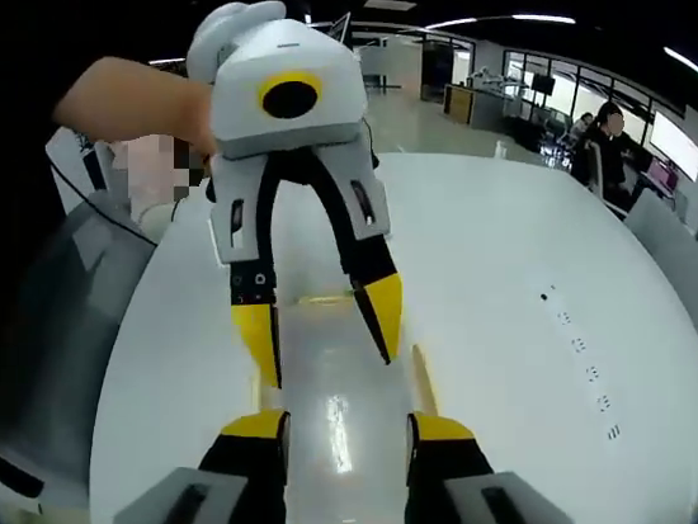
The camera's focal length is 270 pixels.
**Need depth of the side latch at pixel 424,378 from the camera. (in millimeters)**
221 millimeters

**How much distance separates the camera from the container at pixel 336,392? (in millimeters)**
220 millimeters

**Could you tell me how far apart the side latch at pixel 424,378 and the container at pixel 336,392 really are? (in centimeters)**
8.1 centimeters

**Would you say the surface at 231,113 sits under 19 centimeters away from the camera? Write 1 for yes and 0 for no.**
1

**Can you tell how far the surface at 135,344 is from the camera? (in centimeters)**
24.6 centimeters

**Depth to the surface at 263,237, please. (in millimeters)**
139 millimeters

